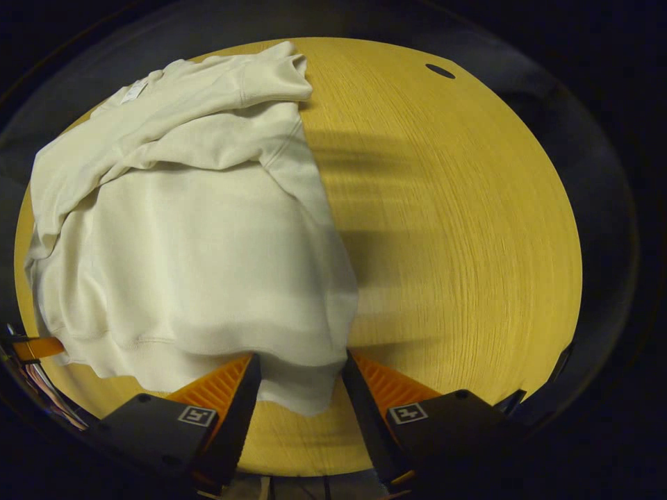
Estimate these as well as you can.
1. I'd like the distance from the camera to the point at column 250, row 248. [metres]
around 0.128m
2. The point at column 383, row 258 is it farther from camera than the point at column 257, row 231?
yes
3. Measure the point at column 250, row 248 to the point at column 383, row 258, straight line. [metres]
around 0.090m
